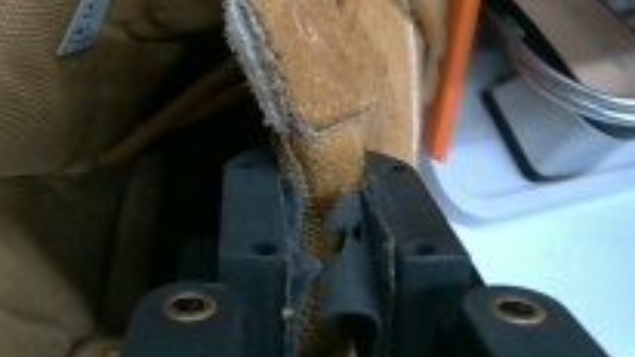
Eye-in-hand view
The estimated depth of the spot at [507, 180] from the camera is 0.310 metres.
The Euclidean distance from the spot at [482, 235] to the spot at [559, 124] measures 0.058 metres.
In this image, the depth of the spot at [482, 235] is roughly 0.306 metres.
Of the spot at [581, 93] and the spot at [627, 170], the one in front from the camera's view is the spot at [581, 93].
